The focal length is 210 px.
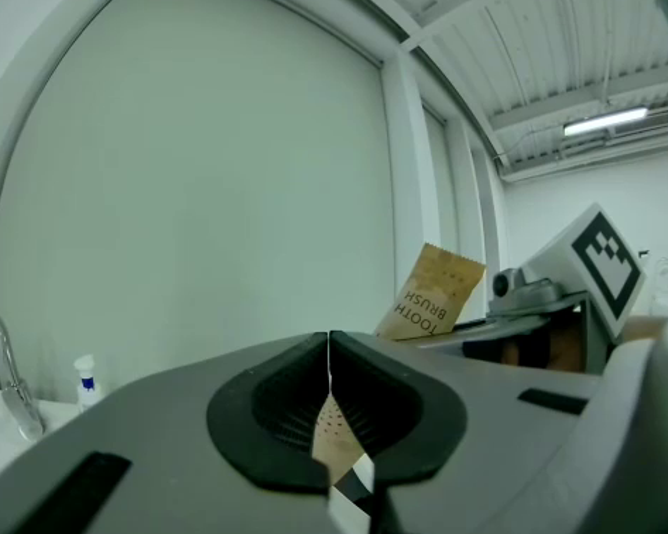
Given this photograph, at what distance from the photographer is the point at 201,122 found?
0.50m

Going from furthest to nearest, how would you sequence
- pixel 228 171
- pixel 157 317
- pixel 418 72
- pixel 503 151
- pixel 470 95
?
pixel 503 151, pixel 470 95, pixel 418 72, pixel 228 171, pixel 157 317

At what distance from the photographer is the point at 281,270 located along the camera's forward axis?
2.249 ft

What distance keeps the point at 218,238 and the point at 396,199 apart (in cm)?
89.7

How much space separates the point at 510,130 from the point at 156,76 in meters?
3.27

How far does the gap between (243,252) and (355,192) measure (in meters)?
0.56

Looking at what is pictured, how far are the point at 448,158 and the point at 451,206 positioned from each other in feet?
1.70

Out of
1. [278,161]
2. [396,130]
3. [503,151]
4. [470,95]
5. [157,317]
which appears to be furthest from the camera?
[503,151]

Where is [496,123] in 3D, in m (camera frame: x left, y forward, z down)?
(-1.984, 1.840, -1.650)

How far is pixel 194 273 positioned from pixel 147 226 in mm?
175

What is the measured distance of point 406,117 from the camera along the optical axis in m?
1.01

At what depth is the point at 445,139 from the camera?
5.646 ft

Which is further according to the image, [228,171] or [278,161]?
[278,161]

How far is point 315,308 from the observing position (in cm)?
77.0

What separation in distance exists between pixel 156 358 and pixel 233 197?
19.73 inches

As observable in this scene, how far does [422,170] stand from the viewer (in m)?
1.02

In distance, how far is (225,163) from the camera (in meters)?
0.56

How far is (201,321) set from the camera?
0.53 metres

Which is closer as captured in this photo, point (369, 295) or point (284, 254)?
point (284, 254)

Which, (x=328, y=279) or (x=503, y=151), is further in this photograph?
(x=503, y=151)

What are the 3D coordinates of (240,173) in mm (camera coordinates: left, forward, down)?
(294, 591, -289)

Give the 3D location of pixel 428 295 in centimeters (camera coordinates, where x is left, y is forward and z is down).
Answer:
(-5.7, 12.4, 1.8)

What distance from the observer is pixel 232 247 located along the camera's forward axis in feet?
1.91
